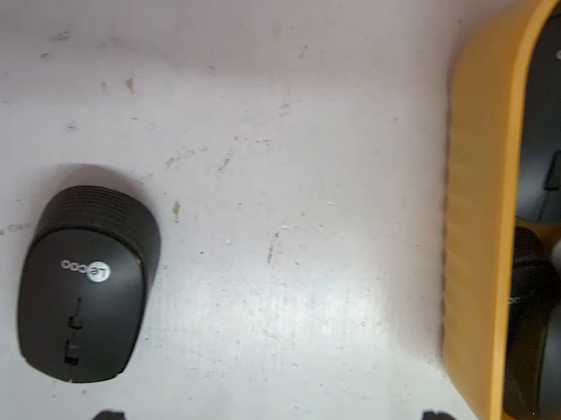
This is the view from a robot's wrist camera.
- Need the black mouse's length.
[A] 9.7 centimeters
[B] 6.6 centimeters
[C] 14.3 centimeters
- A
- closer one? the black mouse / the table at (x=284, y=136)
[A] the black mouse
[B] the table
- A
